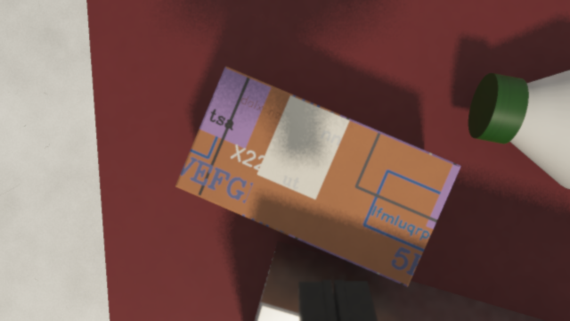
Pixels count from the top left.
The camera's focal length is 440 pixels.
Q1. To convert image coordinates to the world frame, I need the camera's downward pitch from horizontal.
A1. 88°.

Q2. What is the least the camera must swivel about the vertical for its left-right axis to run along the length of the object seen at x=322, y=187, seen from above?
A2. 23°.

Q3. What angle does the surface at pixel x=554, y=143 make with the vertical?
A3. 42°.

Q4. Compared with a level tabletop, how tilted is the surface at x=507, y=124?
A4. 32°.

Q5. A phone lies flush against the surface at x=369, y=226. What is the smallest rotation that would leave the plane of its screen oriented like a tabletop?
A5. 0°.

